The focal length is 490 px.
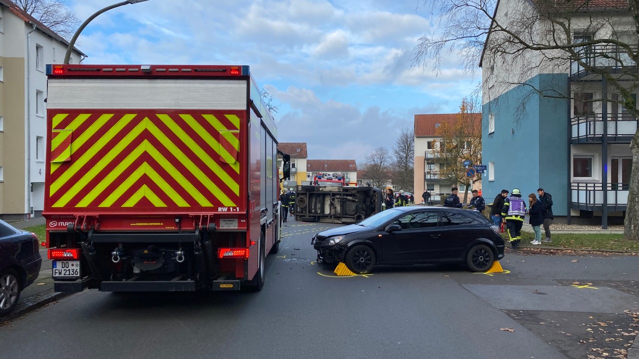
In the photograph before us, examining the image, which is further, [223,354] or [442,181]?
[442,181]

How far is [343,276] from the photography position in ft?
32.7

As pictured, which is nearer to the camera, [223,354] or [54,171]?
[223,354]

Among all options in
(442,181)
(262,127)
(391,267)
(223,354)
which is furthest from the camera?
(442,181)

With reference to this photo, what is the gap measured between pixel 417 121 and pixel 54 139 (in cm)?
6697

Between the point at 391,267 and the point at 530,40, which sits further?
the point at 530,40

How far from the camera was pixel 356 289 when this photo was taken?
865 cm

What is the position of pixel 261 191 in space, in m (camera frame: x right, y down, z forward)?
(-0.93, 0.19, 7.88)

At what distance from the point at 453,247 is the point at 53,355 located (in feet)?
25.5

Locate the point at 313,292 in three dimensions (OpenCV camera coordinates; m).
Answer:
(-0.11, 1.92, 8.37)

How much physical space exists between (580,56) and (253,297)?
14.2 metres

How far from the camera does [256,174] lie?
7.19 m

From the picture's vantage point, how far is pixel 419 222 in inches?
414

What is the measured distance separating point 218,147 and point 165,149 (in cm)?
68

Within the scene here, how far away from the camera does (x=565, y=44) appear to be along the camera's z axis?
60.2 feet

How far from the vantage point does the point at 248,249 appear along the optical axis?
6.39 meters

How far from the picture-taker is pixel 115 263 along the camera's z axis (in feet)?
21.7

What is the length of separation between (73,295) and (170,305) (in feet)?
6.64

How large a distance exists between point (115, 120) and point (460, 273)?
751 cm

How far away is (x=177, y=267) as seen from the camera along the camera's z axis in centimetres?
645

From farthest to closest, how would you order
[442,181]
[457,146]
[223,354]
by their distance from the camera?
[442,181]
[457,146]
[223,354]

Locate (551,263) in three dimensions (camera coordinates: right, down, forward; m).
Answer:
(5.66, 2.05, 11.99)

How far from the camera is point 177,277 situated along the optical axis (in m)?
6.49
